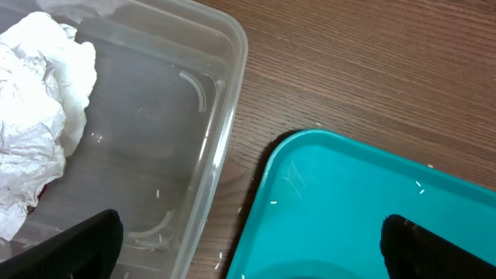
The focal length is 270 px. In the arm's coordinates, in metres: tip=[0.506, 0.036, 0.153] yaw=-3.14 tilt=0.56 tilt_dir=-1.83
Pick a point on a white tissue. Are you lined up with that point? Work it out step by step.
White tissue: pixel (38, 64)
Where the gripper would land: (224, 180)
Gap right in the picture ≈ -0.132 m
Gap up in the picture ≈ 0.083 m
Picture right, in the arm's axes = (cos(yaw), sin(yaw)) = (cos(-3.14), sin(-3.14)) = (-1.000, -0.002)
Picture up, in the arm's axes = (-sin(yaw), cos(yaw)) = (0.002, -1.000)
Move = gap right × picture right + gap up × picture up = -0.132 × (-1.000, -0.002) + 0.083 × (0.002, -1.000) = (0.132, -0.083) m
New position = tip + move = (0.506, 0.036) + (0.132, -0.083) = (0.638, -0.047) m
Length of the move = √(0.132² + (-0.083)²) = 0.156 m
Lined up (within 0.02 m)? 0.156 ≥ 0.02, so no
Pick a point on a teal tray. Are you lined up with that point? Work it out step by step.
Teal tray: pixel (337, 183)
Where the gripper would land: (224, 180)
Gap right in the picture ≈ 0.107 m
Gap up in the picture ≈ -0.003 m
Picture right, in the arm's axes = (cos(yaw), sin(yaw)) = (cos(-3.14), sin(-3.14)) = (-1.000, -0.002)
Picture up, in the arm's axes = (-sin(yaw), cos(yaw)) = (0.002, -1.000)
Move = gap right × picture right + gap up × picture up = 0.107 × (-1.000, -0.002) + (-0.003) × (0.002, -1.000) = (-0.107, 0.003) m
New position = tip + move = (0.506, 0.036) + (-0.107, 0.003) = (0.399, 0.039) m
Length of the move = √((-0.107)² + 0.003²) = 0.107 m
Lined up (within 0.02 m)? 0.107 ≥ 0.02, so no
